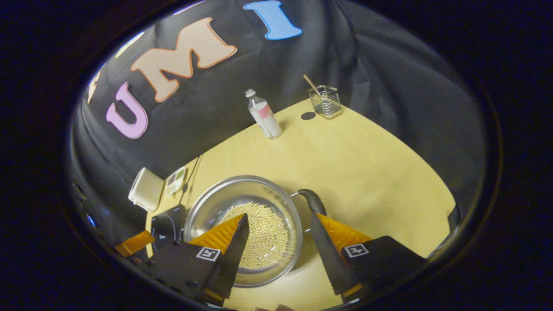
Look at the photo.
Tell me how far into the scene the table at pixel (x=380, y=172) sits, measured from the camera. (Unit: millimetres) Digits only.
234
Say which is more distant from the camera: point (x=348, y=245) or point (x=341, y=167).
point (x=341, y=167)
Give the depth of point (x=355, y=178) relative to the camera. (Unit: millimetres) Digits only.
256
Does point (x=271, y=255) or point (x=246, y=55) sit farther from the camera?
point (x=246, y=55)
